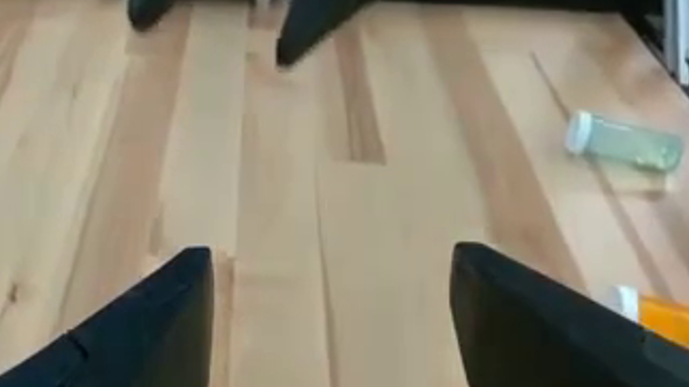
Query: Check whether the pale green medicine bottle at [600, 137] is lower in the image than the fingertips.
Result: no
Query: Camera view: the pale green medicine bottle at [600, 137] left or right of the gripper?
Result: right
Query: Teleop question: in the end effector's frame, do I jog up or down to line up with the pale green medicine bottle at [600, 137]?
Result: down
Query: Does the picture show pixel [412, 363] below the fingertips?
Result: yes
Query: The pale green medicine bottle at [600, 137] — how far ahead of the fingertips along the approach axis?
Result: 31.1cm
